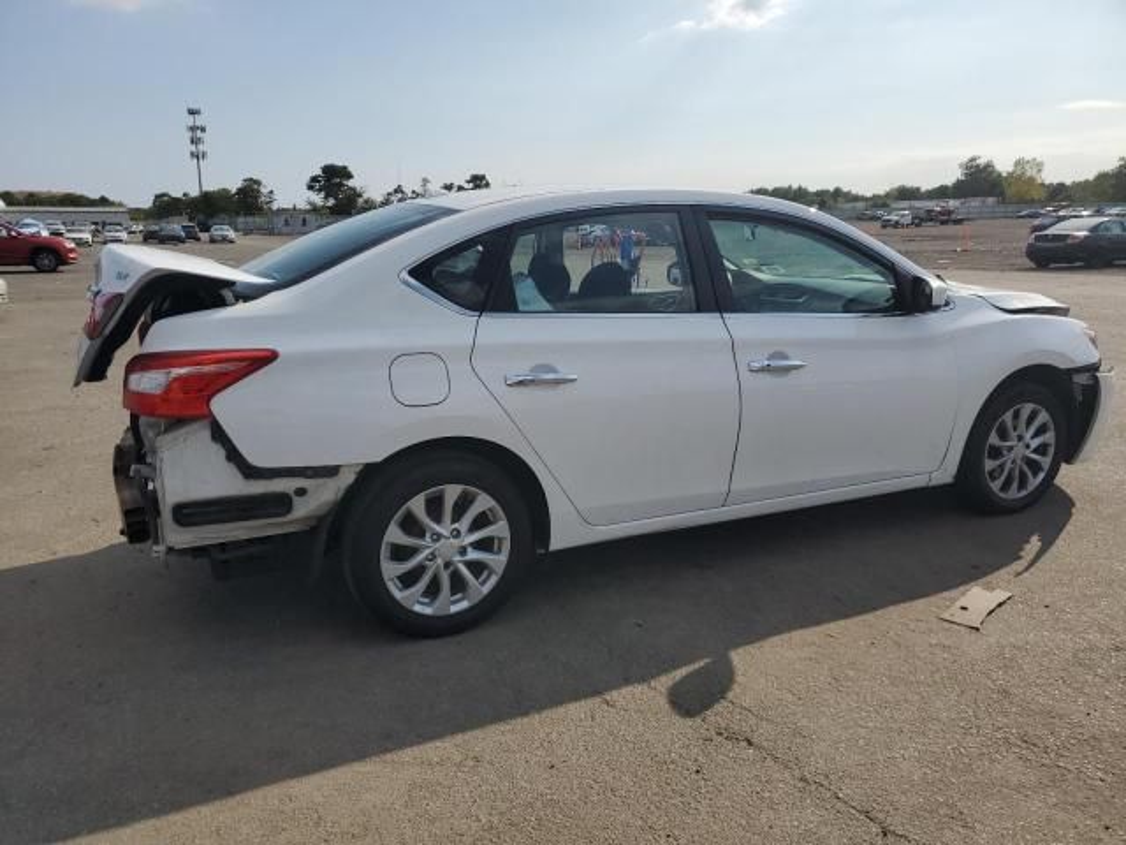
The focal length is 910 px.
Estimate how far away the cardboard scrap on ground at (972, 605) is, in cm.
387.5
